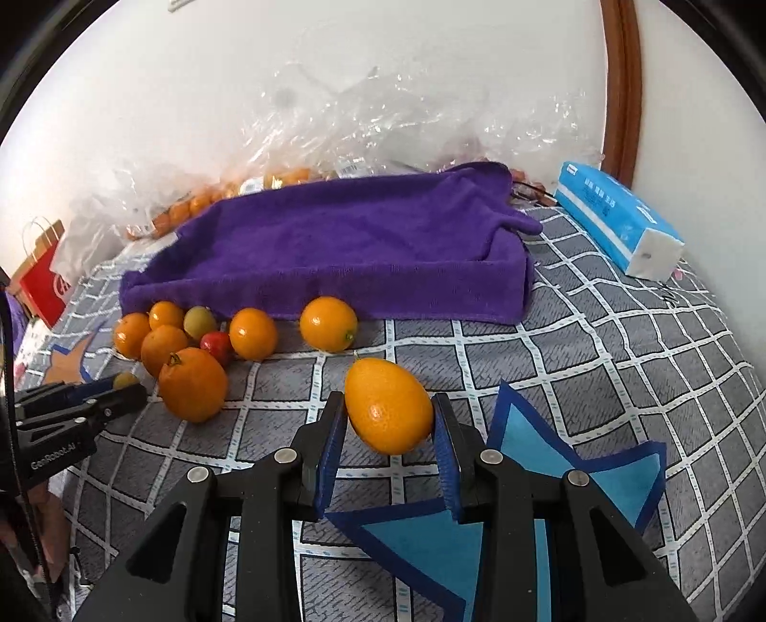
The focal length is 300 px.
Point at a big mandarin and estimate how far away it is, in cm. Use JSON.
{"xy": [253, 335], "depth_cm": 16.2}
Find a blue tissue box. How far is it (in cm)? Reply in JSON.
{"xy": [594, 191], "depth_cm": 22.5}
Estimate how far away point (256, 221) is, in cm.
32.5
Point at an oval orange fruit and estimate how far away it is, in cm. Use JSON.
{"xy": [328, 320], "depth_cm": 16.3}
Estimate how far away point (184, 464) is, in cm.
11.8
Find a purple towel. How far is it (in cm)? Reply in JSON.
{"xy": [405, 247], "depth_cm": 24.7}
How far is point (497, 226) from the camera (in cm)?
20.4
